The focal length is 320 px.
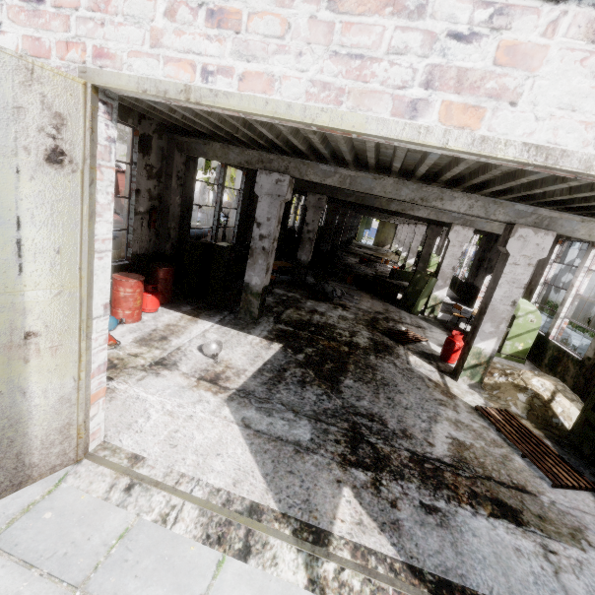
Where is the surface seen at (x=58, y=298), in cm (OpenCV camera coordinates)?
(-219, 2, 290)

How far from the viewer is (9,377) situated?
2.78 meters

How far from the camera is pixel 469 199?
696 cm

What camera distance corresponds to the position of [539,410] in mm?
6955

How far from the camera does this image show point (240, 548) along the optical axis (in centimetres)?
315

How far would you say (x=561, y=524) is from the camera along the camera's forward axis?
424 centimetres

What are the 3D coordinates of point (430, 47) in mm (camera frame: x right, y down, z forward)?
(851, -1587, 2034)

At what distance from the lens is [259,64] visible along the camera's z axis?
7.53ft

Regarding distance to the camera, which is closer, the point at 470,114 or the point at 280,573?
the point at 470,114

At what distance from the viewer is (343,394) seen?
244 inches

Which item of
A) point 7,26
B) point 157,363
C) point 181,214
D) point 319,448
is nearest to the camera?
point 7,26

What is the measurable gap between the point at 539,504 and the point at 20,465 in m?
6.54

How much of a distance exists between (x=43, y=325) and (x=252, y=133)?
5.54m

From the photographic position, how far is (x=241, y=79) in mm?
2346

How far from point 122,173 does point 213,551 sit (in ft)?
83.6

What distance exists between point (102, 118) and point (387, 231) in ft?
158

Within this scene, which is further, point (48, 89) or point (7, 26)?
point (7, 26)

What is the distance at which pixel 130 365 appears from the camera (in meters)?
5.60

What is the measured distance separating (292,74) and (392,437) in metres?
5.20

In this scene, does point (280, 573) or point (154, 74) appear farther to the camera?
point (280, 573)

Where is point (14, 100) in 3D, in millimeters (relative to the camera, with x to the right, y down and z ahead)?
(-2004, -1390, 2268)

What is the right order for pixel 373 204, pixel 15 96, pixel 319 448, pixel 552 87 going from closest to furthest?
pixel 552 87 < pixel 15 96 < pixel 319 448 < pixel 373 204

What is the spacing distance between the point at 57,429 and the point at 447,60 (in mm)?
4669
